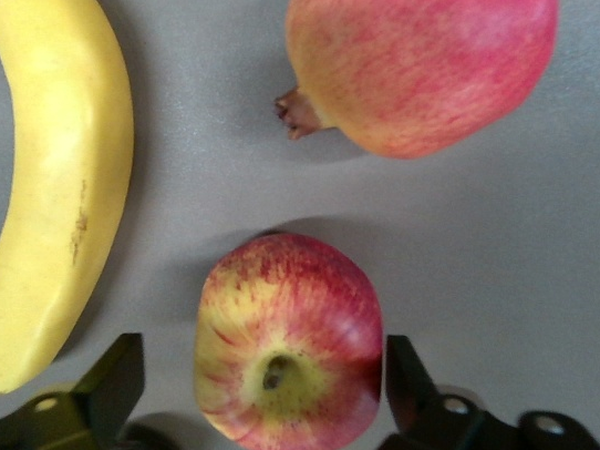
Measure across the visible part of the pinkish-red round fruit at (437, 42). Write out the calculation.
Actual size ≈ 7.1 cm
Opposite edges: (287, 42), (554, 42)
Size in the image = 554 - 287 = 267 px
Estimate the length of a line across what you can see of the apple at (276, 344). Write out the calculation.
Actual size ≈ 5.9 cm
Opposite edges: (195, 341), (382, 349)
Size in the image = √((382 - 195)² + (349 - 341)²) = 187 px
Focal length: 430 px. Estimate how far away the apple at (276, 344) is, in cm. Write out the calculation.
Distance from the camera = focal length × actual size / size in the image = 430 × 5.9 / 187 = 13.6 cm
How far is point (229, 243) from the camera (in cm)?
19.0
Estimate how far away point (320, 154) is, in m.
0.18
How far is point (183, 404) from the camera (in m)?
0.21
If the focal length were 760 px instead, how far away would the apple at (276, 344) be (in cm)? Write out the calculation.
Distance from the camera = focal length × actual size / size in the image = 760 × 5.9 / 187 = 24.0 cm
